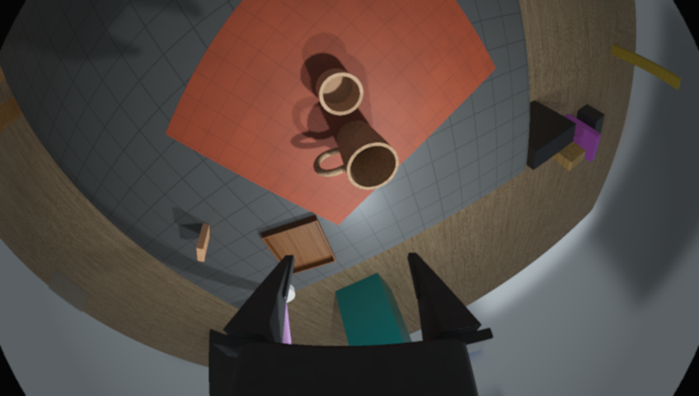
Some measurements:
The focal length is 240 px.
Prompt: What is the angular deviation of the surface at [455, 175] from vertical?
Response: 90 degrees

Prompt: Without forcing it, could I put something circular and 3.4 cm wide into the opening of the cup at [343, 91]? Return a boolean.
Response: True

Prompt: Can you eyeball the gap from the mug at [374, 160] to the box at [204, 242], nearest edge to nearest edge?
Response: 24.8 cm

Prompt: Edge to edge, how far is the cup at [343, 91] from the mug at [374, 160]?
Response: 3.0 cm

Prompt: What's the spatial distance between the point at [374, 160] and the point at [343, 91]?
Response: 11.5 cm

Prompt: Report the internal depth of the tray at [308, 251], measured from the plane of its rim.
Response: 1.4 cm

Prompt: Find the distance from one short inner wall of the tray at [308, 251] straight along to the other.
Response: 13.9 cm

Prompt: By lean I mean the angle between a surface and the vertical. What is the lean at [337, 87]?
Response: 90 degrees

